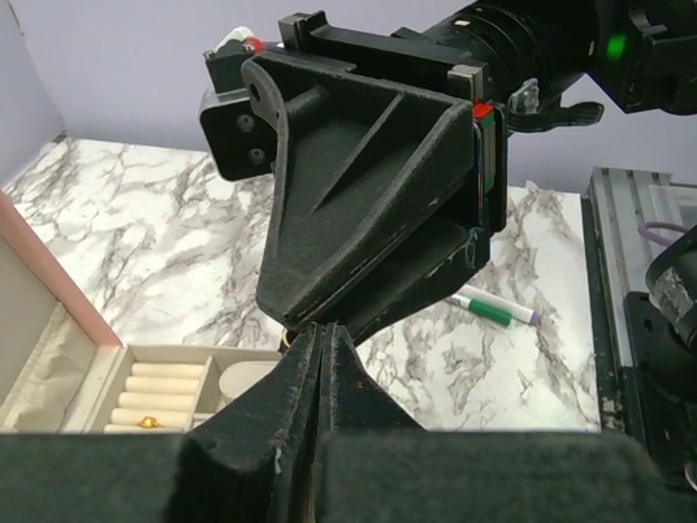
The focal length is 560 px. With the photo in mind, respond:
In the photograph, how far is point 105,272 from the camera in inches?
23.63

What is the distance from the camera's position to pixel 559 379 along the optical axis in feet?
1.591

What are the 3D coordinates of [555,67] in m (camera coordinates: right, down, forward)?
(0.084, -0.078, 0.226)

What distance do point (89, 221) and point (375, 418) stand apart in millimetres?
662

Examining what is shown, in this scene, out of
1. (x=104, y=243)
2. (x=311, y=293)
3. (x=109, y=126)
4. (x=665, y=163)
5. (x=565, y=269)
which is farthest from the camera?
(x=109, y=126)

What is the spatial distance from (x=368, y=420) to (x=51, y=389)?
13.63 inches

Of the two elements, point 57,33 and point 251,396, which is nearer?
point 251,396

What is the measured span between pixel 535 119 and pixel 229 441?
0.656ft

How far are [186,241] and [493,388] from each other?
0.366 meters

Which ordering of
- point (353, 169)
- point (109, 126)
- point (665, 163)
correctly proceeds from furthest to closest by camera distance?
point (109, 126) > point (665, 163) > point (353, 169)

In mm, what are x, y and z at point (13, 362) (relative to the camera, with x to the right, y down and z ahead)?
(-207, 62, 347)

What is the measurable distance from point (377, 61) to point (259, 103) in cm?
5.0

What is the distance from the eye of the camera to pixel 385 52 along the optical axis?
0.626 ft

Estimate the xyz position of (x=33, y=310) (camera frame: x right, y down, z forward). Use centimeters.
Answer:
(-20.6, 3.2, 36.7)

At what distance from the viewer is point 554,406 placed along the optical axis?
0.465m

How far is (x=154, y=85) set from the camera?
75.8 cm

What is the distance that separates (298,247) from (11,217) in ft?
0.872

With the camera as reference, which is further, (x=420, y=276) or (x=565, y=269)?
(x=565, y=269)

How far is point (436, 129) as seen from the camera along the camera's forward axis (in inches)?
6.22

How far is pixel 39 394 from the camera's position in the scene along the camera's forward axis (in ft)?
1.156

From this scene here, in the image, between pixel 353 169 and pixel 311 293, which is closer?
pixel 311 293

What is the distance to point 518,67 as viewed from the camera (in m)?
0.213

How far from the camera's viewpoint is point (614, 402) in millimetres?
466
